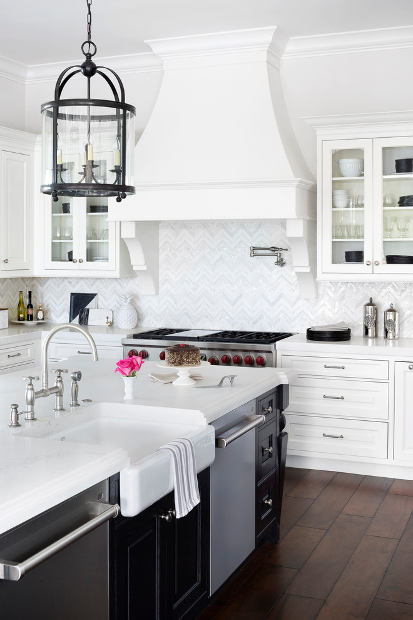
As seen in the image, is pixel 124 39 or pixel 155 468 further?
pixel 124 39

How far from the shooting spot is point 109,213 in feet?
17.1

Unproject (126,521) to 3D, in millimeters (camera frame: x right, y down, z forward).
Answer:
(-249, 661, 2061)

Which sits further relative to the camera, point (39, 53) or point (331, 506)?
point (39, 53)

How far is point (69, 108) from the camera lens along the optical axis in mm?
2455

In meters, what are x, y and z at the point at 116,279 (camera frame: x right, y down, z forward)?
(-0.80, -0.27, 5.89)

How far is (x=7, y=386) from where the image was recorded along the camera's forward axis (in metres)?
2.99

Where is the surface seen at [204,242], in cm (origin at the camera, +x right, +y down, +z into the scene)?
(-1, -57, 559)

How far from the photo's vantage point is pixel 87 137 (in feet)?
8.03

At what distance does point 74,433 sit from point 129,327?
3.18m

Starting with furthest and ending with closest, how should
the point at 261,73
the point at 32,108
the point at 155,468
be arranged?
1. the point at 32,108
2. the point at 261,73
3. the point at 155,468

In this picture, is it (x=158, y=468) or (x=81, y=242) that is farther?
(x=81, y=242)

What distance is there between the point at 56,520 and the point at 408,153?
12.6 ft

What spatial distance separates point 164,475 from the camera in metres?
2.11

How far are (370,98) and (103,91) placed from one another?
7.51 ft

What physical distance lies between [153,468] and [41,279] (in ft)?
14.6

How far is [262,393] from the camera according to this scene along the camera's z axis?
10.5 ft

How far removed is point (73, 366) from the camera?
140 inches

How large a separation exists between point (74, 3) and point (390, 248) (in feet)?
8.94

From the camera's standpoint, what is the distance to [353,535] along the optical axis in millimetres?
3641

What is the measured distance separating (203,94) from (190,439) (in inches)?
134

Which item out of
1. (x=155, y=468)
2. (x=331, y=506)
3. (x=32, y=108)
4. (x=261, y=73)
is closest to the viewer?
(x=155, y=468)

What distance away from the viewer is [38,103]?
19.8ft
